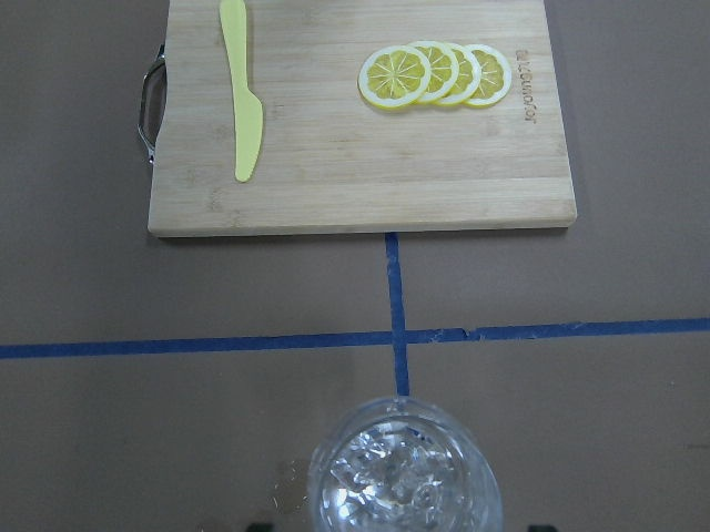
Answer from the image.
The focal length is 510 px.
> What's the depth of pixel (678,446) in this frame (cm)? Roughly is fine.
I'd say 36 cm.
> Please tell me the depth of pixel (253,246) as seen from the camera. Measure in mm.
Looks like 407 mm.
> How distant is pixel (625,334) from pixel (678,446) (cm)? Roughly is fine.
It's about 8 cm.
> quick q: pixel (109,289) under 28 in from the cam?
Yes.
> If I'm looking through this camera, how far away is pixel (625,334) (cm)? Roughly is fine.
I'd say 39 cm.
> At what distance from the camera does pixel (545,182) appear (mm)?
Its depth is about 406 mm.
